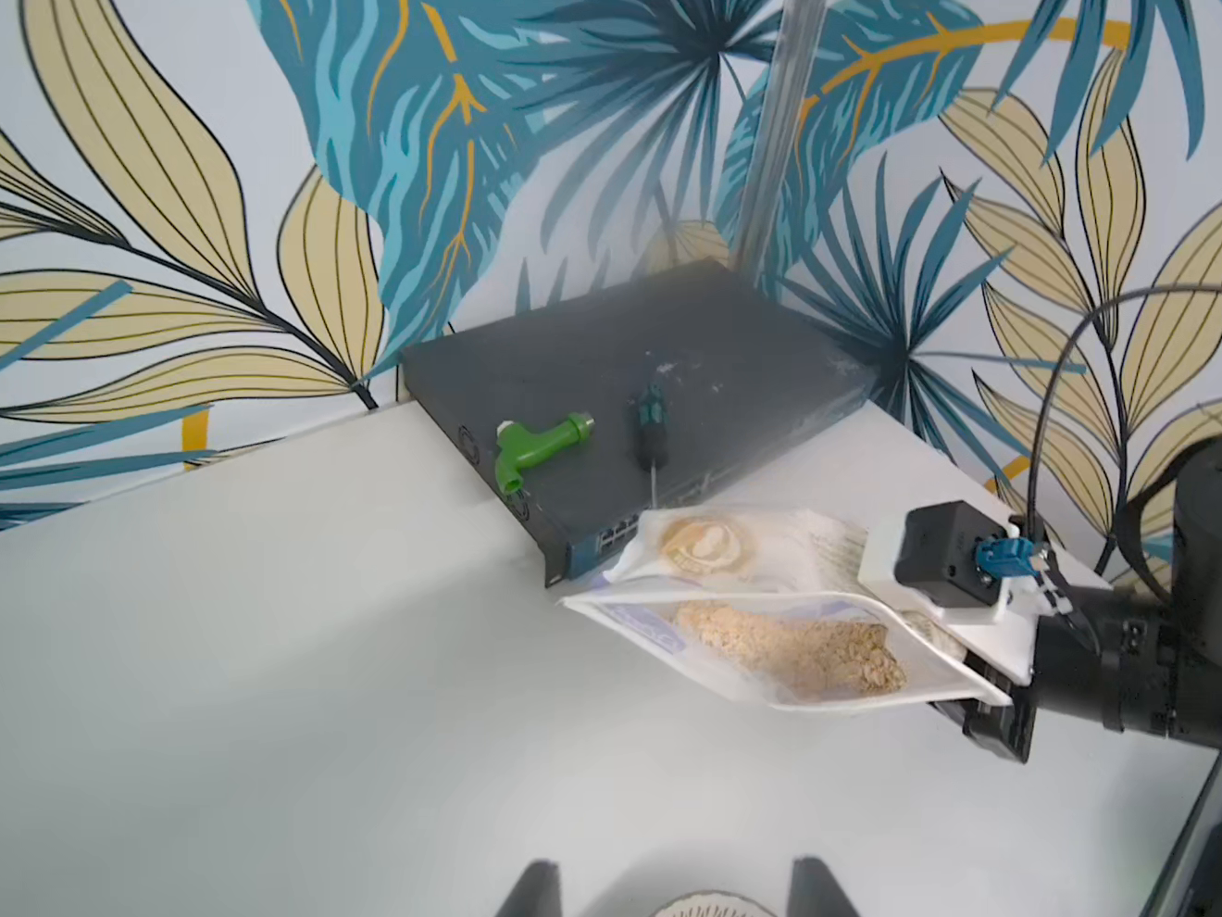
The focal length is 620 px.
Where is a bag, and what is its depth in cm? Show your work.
Position in the image: (731, 589)
Opposite edges: (765, 702), (777, 509)
Size in pixels = sqrt((777 - 765)**2 + (702 - 509)**2) = 193 px
True size ~ 9.0 cm
Depth = focal length * true size / size in pixels = 620 * 9.0 / 193 = 28.9 cm
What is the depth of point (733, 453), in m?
0.605
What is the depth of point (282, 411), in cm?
58.6
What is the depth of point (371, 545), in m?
0.520
